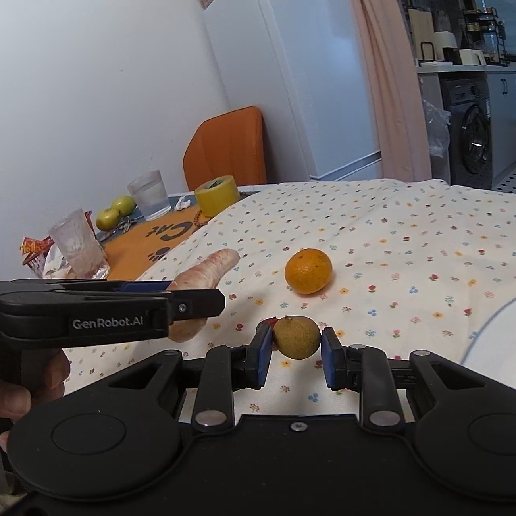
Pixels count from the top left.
<question>If I'm looking through this camera, how far away is the small brown round fruit at (295, 334)?
A. 68 millimeters
B. 139 millimeters
C. 47 millimeters
D. 97 millimeters</question>
<answer>B</answer>
<question>Check whether the width of the bigger orange at (309, 269) is under 81 millimeters.
A. Yes
B. No</question>
<answer>A</answer>
<question>In three-dimensional space, how far apart are the small brown round fruit at (295, 334) and the bigger orange at (309, 269)?
A. 80 millimeters
B. 51 millimeters
C. 199 millimeters
D. 127 millimeters</question>
<answer>D</answer>
